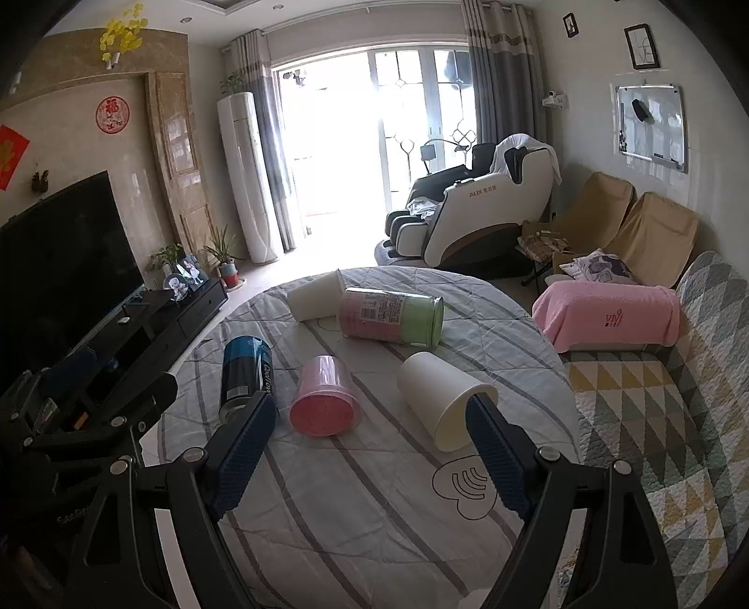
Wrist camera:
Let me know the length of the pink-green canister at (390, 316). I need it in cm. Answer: 13.4 cm
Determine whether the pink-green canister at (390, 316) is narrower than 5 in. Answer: Yes
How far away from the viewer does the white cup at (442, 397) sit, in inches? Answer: 8.8 in
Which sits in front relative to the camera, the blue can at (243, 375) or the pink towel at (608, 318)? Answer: The blue can
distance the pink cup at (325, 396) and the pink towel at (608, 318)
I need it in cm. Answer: 87.6 cm
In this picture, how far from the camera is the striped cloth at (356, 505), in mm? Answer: 209 mm
